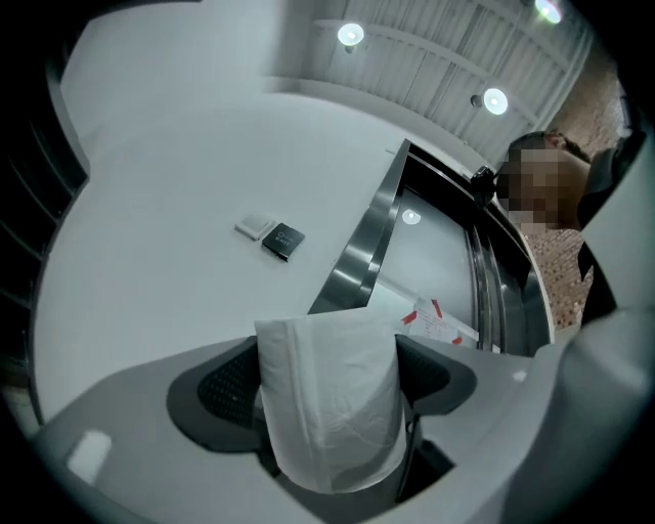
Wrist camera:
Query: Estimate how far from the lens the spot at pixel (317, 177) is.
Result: It's 58.6 cm away.
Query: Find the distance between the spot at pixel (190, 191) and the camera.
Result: 42.1 cm from the camera.
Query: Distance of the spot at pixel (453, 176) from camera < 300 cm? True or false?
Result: True
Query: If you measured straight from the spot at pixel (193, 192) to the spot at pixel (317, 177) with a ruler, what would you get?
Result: 47.7 cm
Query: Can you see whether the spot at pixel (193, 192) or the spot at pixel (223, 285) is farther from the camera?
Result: The spot at pixel (193, 192) is more distant.
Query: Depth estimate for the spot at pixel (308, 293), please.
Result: It's 35.6 cm away.
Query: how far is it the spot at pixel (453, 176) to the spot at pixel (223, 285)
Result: roughly 217.2 cm
